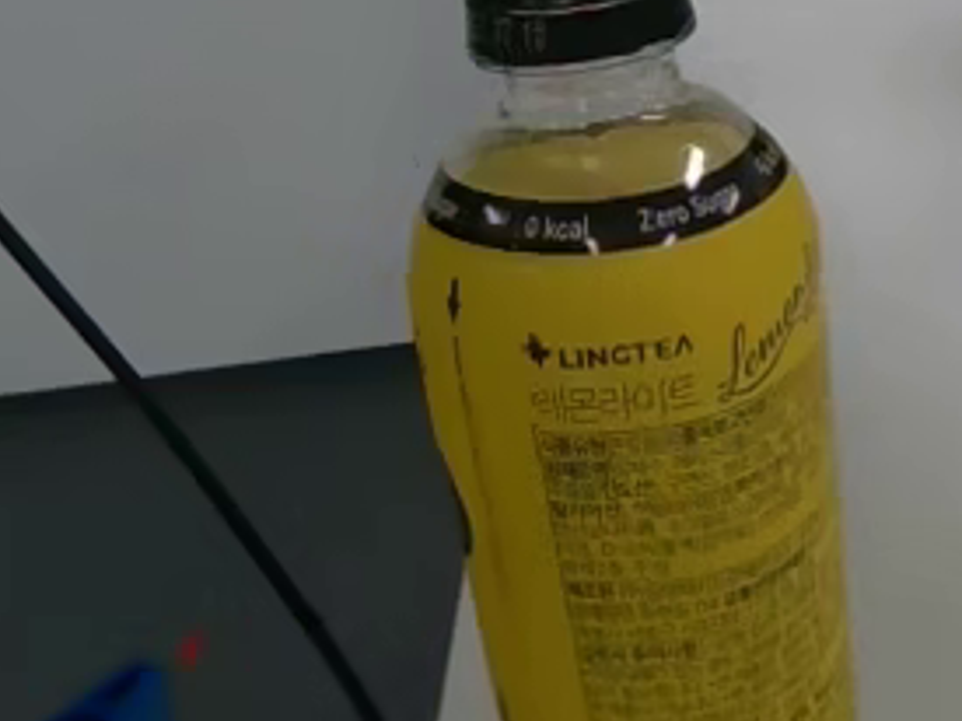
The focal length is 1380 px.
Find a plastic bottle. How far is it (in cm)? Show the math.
Pixel: (648, 502)
Opposite edges: (451, 471), (831, 440)
Span in pixels = sqrt((831 - 451)^2 + (471 - 440)^2) = 381 px
Physical span ≈ 5.8 cm
Distance = focal length * physical span / span in pixels = 1380 * 5.8 / 381 = 21.0 cm
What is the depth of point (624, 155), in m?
0.186
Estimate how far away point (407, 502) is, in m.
1.721
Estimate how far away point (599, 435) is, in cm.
18.9
